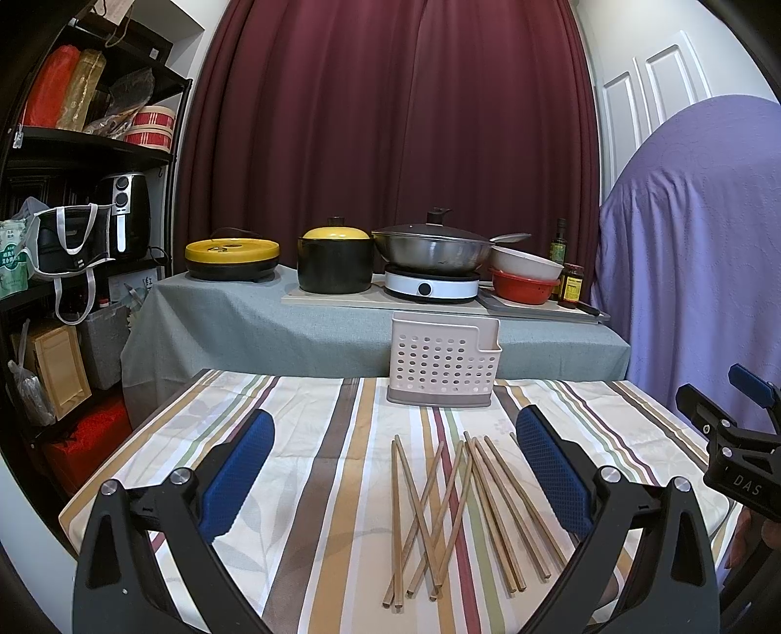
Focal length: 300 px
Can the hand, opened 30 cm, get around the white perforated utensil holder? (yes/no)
yes
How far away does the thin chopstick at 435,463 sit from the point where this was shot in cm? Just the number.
35.4
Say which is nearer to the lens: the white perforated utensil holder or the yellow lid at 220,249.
white perforated utensil holder
